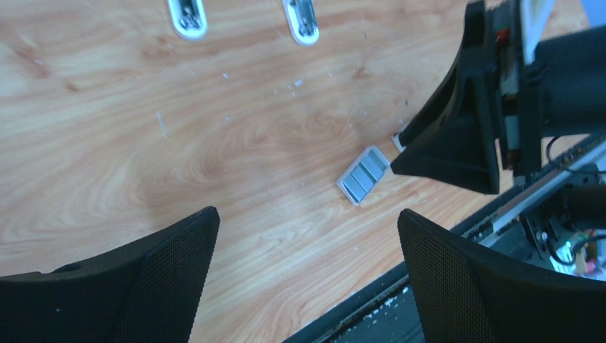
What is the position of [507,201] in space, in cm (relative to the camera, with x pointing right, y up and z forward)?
(26.6, -3.5, 40.9)

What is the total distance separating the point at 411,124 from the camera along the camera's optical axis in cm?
25.7

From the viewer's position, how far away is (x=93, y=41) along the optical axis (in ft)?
0.785

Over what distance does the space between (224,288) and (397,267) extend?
0.178 m

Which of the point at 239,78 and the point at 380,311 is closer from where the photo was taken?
the point at 239,78

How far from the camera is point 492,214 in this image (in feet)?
1.288

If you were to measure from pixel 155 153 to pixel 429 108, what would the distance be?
0.219 meters

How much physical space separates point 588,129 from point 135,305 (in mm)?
219

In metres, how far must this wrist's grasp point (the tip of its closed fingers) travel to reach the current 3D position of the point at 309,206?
0.144

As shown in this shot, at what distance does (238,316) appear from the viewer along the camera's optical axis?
256mm

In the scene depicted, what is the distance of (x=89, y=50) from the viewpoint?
237 millimetres

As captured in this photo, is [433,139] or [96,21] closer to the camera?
[433,139]

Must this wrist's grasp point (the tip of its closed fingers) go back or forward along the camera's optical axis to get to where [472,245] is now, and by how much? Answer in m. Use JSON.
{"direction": "back", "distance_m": 0.053}

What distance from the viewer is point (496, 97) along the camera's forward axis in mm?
156

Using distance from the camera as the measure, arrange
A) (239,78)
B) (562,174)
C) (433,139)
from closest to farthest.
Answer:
(433,139)
(239,78)
(562,174)

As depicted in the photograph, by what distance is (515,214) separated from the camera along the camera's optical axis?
15.97 inches

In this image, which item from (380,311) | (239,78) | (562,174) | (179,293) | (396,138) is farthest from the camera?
(562,174)

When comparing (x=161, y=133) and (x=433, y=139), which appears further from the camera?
(x=161, y=133)

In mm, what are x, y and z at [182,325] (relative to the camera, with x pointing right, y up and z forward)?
(-45, -53, 108)

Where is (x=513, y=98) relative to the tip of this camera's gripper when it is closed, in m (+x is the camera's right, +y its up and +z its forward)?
(0.103, 0.057, 0.003)

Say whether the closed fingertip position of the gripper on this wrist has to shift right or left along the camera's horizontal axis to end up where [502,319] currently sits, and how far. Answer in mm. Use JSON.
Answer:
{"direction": "right", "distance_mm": 44}

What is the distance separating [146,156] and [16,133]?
0.273 ft

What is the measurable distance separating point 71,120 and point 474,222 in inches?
16.69

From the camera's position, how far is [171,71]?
0.259 m

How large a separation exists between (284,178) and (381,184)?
10.9 cm

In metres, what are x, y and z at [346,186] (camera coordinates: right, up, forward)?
(0.037, -0.012, 0.297)

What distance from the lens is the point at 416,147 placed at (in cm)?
22.4
